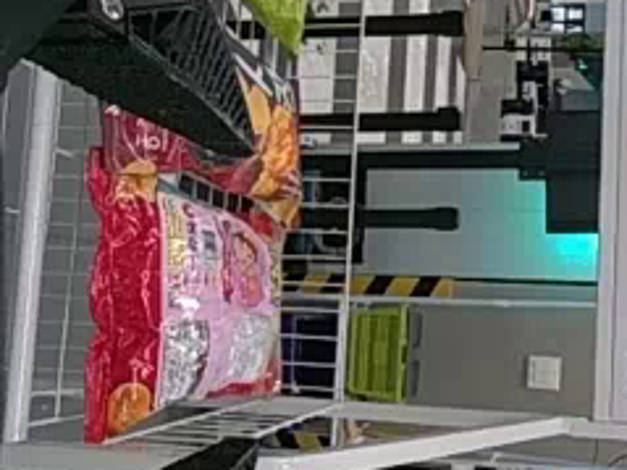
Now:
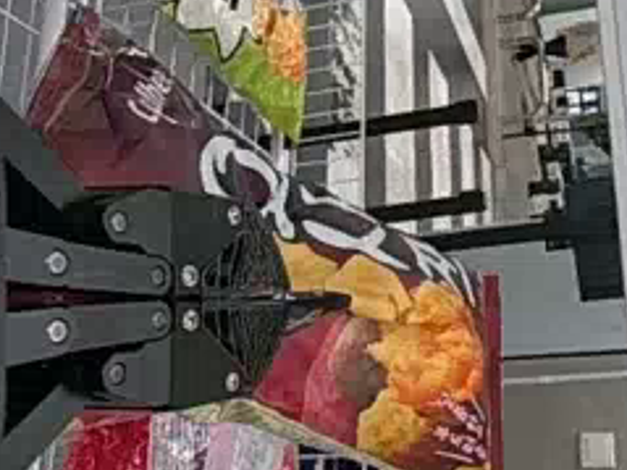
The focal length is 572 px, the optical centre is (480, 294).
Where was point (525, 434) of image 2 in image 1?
[477, 353]
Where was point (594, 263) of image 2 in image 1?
[564, 198]
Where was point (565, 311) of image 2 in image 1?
[528, 240]
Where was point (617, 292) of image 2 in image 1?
[583, 228]
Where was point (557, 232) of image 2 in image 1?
[532, 162]
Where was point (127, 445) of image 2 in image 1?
[140, 344]
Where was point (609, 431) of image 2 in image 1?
[557, 357]
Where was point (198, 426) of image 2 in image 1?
[201, 330]
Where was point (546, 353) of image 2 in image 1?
[505, 278]
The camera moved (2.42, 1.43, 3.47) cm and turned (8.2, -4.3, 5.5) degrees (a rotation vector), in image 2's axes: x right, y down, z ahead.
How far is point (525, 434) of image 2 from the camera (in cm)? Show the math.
In image 1: (477, 353)
Lens distortion: small
Without the rotation = (477, 353) rotated by (-8.2, 4.3, -5.5) degrees = (530, 436)
Parallax in x = 530 - 525 = 5 px, too small to triangulate
Estimated depth ≈ 215.2 cm
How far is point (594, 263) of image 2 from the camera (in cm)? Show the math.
In image 1: (564, 198)
Lens distortion: small
Without the rotation = (564, 198) rotated by (-8.2, 4.3, -5.5) degrees = (601, 270)
Parallax in x = 601 - 594 = 7 px, too small to triangulate
Estimated depth ≈ 151.5 cm
